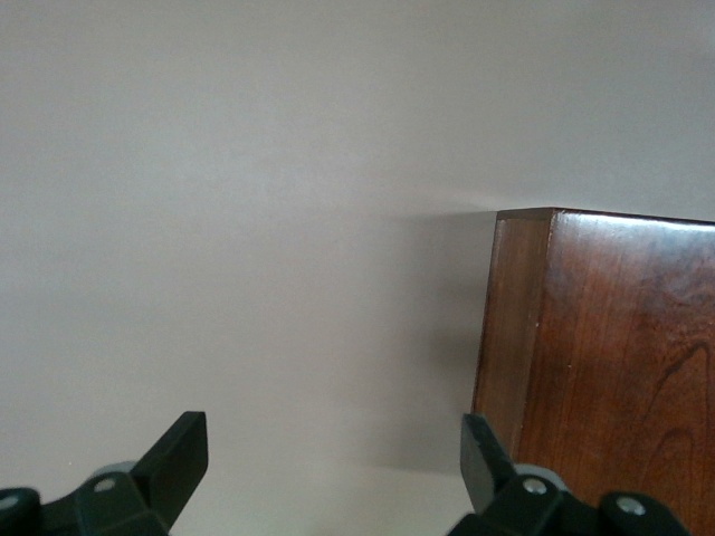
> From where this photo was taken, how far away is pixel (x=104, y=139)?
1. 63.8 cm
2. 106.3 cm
1
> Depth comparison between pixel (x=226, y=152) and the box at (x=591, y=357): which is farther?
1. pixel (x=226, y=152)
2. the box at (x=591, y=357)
1
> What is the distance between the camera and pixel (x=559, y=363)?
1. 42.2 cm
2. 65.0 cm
1
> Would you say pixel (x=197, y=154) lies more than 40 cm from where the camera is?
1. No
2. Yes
2
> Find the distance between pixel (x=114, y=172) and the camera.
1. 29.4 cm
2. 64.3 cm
2
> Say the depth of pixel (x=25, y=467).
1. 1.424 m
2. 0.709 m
2
